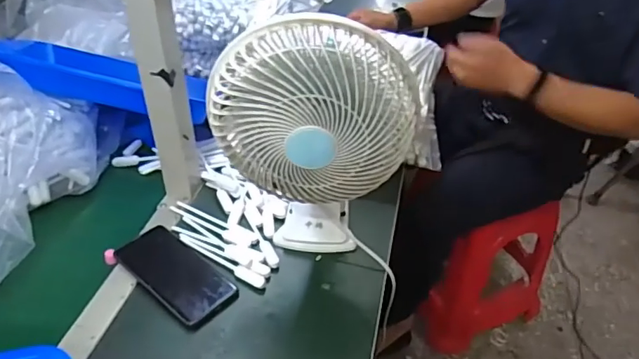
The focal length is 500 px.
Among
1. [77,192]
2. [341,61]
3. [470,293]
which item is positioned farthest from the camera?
[470,293]

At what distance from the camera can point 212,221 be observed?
700mm

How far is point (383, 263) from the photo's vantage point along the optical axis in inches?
25.65

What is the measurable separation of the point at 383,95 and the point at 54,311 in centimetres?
52.8

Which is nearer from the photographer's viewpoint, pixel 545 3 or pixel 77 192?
pixel 77 192

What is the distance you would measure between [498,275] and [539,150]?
1.880 ft

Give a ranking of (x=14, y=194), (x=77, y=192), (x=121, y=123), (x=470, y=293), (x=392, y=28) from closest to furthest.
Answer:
(x=14, y=194), (x=77, y=192), (x=121, y=123), (x=392, y=28), (x=470, y=293)

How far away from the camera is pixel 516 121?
3.490 ft

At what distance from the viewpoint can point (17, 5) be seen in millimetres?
1063

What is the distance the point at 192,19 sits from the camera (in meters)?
0.927

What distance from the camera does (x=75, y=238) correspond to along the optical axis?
2.342 ft

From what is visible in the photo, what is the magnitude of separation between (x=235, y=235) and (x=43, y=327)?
0.909 feet

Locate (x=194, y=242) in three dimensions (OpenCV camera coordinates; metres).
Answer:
(-0.166, 0.083, 0.664)

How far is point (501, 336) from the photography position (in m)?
1.337

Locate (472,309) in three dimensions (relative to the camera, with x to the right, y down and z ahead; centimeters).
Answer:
(39.4, 33.5, 129.1)

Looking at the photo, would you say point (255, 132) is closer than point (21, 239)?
Yes

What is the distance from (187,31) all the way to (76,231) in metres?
0.419

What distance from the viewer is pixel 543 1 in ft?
3.084

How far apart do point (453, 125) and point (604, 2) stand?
16.37 inches

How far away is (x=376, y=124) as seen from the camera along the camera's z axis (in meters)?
0.478

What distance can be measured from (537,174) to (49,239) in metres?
0.949

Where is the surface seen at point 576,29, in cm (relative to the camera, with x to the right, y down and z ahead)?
(45.4, -26.5, 88.8)

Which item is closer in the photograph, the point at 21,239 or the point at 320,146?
the point at 320,146
